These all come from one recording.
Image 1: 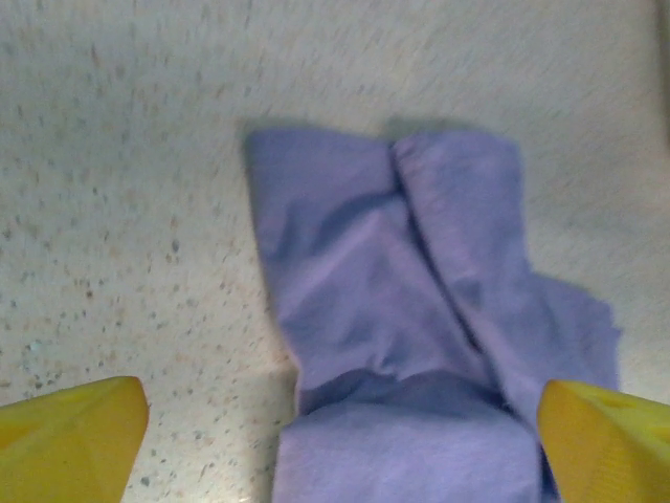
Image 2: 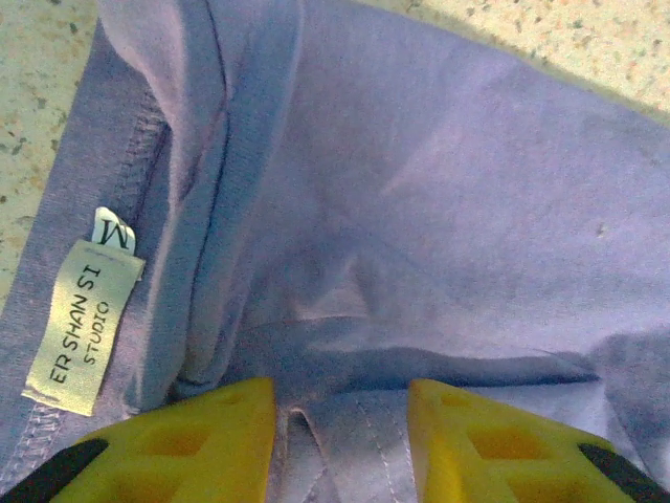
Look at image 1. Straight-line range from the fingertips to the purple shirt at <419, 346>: 15.4 centimetres.
